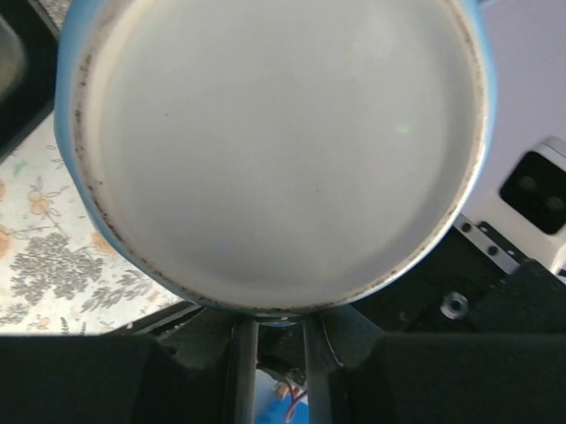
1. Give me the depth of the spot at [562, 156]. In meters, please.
Roughly 0.229 meters from the viewpoint.
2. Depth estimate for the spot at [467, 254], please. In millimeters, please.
Roughly 254 millimeters from the viewpoint.
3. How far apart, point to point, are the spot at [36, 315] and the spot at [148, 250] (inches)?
12.6 inches or so.
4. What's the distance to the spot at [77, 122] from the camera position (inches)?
Close to 2.8 inches.
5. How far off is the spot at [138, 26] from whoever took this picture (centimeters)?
Close to 6.6 centimeters.
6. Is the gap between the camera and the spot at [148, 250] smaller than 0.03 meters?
No.
